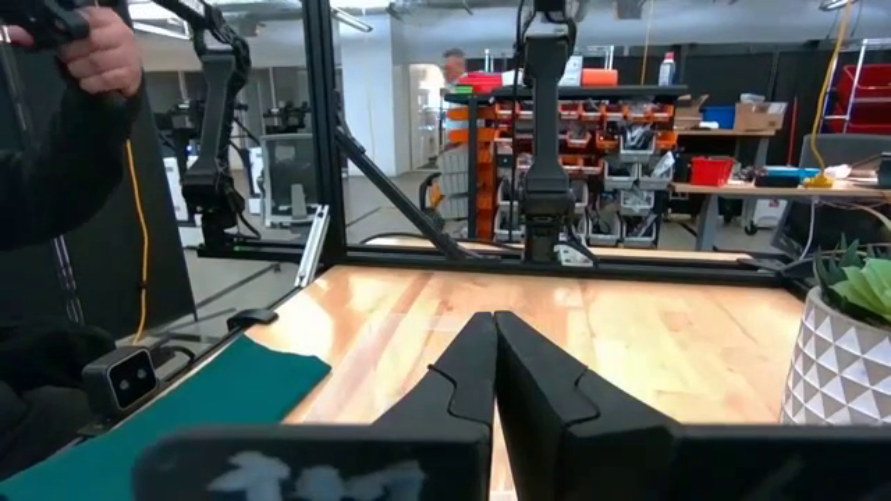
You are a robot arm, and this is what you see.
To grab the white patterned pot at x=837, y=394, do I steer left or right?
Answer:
Right
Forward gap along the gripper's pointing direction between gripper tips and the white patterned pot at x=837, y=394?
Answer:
Around 5.8 inches
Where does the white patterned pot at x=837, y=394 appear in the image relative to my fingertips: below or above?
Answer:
Below
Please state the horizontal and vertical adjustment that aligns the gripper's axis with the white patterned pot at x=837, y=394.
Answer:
9.6 inches right, 5.3 inches down
